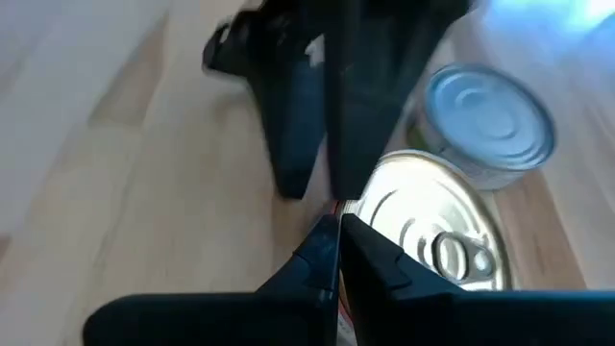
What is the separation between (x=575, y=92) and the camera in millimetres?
271

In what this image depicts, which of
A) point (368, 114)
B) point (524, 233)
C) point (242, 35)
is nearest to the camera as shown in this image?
point (368, 114)

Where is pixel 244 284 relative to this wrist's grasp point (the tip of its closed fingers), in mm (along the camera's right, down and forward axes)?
(-45, 36, 45)

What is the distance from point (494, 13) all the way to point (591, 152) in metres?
0.167

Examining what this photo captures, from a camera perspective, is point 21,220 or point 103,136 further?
point 103,136

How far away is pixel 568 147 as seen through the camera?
0.774ft

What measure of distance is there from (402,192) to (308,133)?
0.179 ft

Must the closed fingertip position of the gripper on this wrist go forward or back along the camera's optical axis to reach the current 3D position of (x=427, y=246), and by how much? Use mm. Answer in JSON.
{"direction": "forward", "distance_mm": 36}

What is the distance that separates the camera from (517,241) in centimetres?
18.9

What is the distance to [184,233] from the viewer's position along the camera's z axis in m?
0.161

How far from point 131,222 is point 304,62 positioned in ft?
0.392

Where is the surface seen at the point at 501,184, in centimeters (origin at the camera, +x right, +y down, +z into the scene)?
(11.4, 0.7, 18.9)

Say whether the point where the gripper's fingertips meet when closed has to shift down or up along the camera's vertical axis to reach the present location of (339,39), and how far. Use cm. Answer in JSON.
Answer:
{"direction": "up", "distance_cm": 5.8}

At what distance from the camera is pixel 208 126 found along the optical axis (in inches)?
7.72

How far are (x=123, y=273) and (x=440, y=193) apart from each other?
0.161 meters

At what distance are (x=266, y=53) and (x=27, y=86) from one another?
0.534 feet

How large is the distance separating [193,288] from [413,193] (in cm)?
11.7

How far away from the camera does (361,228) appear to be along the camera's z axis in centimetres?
9.2

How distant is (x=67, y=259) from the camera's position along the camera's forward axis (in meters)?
0.147

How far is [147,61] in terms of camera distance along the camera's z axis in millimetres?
214

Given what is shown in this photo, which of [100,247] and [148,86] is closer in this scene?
[100,247]

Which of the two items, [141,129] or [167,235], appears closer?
[167,235]

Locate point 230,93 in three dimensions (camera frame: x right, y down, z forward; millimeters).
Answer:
(-57, -54, 211)

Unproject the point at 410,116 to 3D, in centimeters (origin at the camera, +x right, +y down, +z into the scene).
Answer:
(6.9, -4.0, 22.4)

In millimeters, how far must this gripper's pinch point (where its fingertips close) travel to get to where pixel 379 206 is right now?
43

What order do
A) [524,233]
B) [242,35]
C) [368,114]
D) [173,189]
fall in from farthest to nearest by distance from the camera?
[524,233], [173,189], [242,35], [368,114]

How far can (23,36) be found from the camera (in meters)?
0.209
